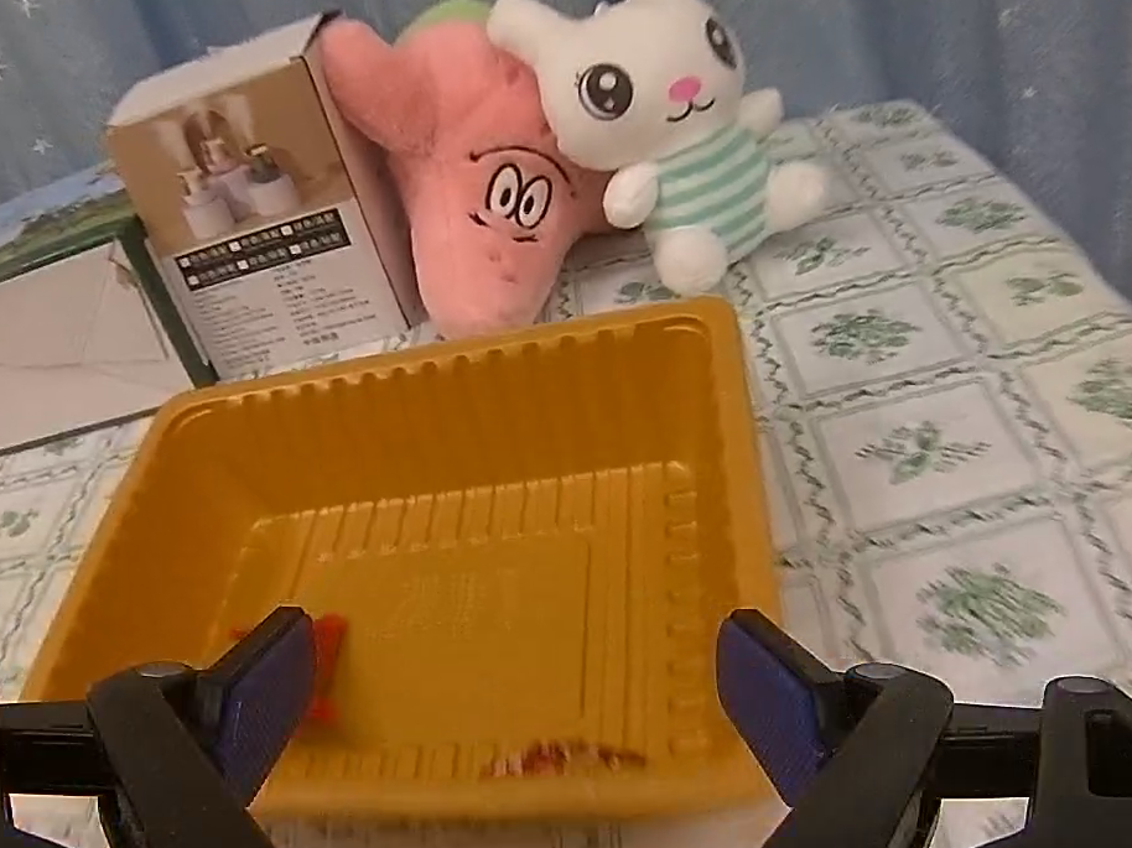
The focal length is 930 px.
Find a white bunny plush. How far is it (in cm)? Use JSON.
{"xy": [639, 83], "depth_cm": 44.3}
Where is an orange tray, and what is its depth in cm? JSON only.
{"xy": [529, 519], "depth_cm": 39.1}
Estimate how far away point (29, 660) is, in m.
0.408
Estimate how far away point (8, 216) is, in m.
0.618
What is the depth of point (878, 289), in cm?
45.1
